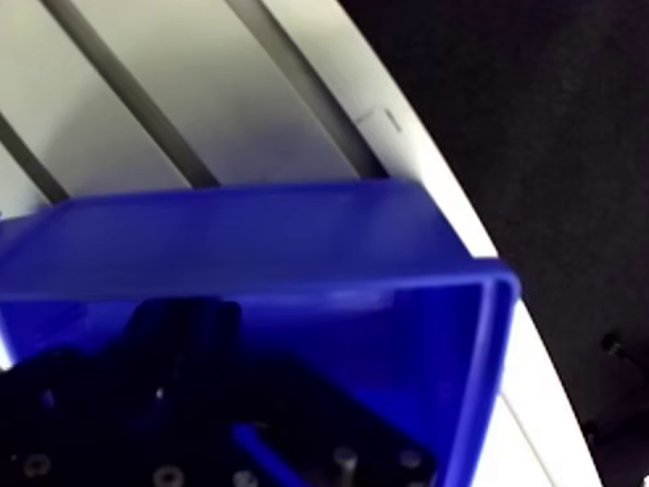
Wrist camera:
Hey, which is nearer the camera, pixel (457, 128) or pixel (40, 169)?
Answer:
The nearer one is pixel (40, 169).
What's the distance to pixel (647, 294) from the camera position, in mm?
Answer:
Pixel (647, 294) sits about 1304 millimeters away.
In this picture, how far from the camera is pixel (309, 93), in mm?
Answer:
It's 168 millimeters away.
